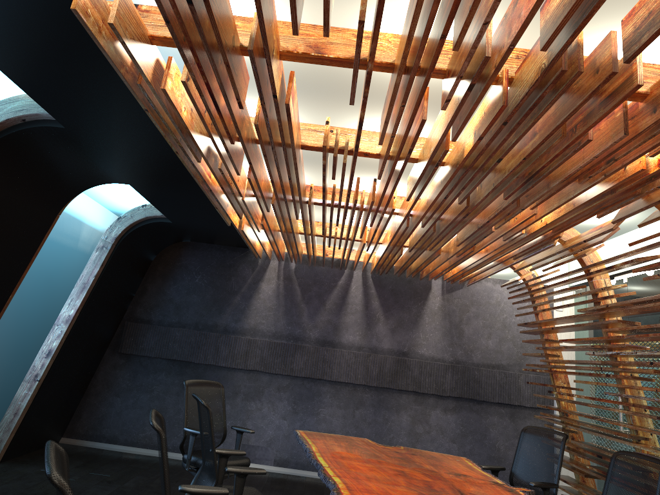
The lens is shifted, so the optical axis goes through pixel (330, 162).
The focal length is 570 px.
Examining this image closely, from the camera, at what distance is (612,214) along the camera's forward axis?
6.52 meters

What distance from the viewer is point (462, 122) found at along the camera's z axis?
3.06 metres

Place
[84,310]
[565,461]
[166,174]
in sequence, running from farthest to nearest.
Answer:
[84,310] > [565,461] > [166,174]

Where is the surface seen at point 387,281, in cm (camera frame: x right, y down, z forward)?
(90, 186, 880)

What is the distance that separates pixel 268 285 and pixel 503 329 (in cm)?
364

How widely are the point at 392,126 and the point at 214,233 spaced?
201 inches

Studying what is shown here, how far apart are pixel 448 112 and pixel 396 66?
507mm

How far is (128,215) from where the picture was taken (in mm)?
7397

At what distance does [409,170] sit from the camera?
5.92 meters

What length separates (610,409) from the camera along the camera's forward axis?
5.19 m

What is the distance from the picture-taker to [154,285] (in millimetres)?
8729

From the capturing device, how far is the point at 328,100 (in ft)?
14.9

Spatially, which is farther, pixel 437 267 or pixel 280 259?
pixel 280 259

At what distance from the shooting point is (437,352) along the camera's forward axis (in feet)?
27.8

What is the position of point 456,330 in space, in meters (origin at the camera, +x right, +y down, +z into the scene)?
(1.92, 2.54, 8.57)

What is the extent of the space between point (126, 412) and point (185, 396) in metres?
3.14

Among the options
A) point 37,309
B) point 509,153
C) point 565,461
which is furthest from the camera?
point 37,309

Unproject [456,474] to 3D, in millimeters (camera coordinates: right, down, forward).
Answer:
(1069, 2647, 4797)

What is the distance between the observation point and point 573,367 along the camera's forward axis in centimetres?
582

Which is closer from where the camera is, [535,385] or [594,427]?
[594,427]

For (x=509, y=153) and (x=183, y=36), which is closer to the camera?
(x=183, y=36)

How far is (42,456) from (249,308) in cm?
319

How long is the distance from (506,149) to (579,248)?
2449 millimetres
